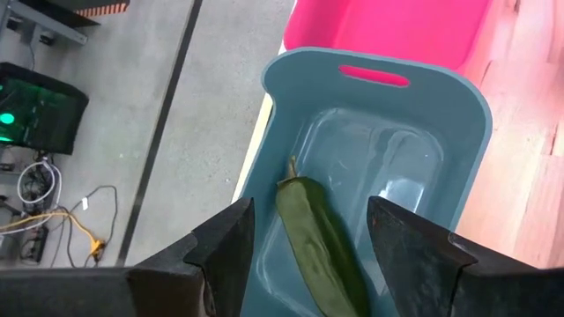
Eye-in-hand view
To drag the teal basket at 458,115 toward the middle of the image, which side of it do you hold, right or left? left
Hooking the teal basket at 458,115 and towing it leftward across the picture would take it which way, toward the centre or away from the centre? toward the centre
